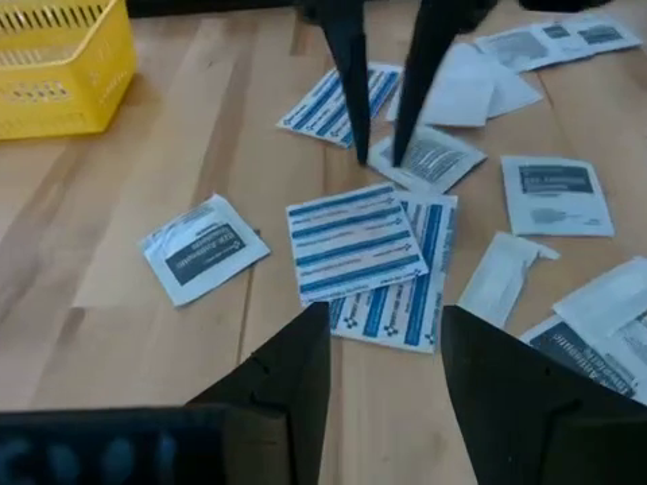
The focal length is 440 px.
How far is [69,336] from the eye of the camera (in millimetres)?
203

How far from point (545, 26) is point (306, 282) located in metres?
0.291

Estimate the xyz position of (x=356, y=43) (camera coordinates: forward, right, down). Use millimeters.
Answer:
(170, 13, -78)

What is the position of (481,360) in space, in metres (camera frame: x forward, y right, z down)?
(0.079, 0.029, 0.022)

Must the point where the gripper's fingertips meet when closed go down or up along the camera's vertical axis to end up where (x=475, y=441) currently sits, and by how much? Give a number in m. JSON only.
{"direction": "down", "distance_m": 0.019}

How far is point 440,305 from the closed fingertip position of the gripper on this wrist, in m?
0.089

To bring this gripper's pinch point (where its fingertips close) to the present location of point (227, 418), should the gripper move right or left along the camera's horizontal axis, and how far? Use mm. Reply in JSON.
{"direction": "left", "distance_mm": 26}

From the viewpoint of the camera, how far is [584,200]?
21.7 centimetres

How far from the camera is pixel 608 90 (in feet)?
0.901

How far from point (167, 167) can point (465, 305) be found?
7.61 inches

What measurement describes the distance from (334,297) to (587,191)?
0.144 metres

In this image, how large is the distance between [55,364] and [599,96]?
0.339 m

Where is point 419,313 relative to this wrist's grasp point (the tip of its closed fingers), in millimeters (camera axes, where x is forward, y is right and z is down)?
(80, 25, 11)

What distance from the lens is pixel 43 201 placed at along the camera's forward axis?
0.872ft

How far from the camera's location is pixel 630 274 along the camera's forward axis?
186 millimetres

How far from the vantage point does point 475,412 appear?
0.271 feet

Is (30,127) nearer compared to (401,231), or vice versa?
(401,231)

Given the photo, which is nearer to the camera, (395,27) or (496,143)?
(496,143)

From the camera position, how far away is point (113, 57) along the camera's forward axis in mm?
308

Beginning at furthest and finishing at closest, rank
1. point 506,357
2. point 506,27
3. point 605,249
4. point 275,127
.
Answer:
1. point 506,27
2. point 275,127
3. point 605,249
4. point 506,357

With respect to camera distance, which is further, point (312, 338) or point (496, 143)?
point (496, 143)

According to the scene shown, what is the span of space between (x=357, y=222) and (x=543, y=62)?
0.647 feet

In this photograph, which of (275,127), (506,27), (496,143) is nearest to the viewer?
(496,143)

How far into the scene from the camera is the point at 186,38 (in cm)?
38.4

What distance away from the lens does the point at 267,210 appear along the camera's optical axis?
240mm

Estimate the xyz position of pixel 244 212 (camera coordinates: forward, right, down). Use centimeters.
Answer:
(24.1, -4.2, -1.6)

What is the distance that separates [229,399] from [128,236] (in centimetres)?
20.1
